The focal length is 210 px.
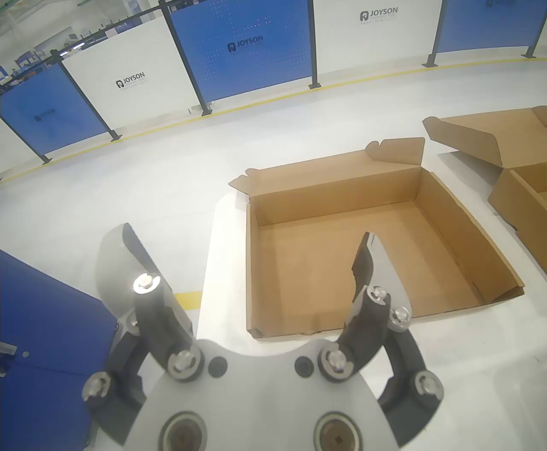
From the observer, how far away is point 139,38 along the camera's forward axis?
88.89 inches

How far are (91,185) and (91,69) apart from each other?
5.163 feet

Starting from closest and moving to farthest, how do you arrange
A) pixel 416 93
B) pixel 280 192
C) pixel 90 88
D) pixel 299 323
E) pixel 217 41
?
1. pixel 299 323
2. pixel 280 192
3. pixel 416 93
4. pixel 217 41
5. pixel 90 88

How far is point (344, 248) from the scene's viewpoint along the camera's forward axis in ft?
1.156

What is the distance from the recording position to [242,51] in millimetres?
2401

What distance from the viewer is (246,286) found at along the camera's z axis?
276 mm

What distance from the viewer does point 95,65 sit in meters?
2.431

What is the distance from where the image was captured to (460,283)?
0.900ft

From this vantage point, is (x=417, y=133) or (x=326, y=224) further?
(x=417, y=133)

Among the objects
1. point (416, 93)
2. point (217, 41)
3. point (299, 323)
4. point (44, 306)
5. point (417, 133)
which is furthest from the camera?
point (217, 41)

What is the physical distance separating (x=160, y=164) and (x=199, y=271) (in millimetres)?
1640

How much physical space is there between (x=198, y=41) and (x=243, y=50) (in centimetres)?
54.0

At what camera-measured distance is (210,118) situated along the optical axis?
2.872 m

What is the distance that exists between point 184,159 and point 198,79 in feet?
4.161

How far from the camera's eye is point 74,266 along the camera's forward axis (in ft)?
5.137

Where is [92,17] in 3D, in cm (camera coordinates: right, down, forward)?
(-216.2, -259.4, 220.1)

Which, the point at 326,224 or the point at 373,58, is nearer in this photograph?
the point at 326,224

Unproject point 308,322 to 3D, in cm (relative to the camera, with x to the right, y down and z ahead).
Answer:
(6.2, 13.9, 29.2)

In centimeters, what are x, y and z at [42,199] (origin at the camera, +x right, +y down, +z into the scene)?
(-293.6, -34.7, 248.5)

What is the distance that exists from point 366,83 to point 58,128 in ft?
15.310

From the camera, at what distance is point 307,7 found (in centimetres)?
204.9

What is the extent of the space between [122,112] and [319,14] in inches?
117.07

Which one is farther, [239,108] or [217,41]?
[239,108]
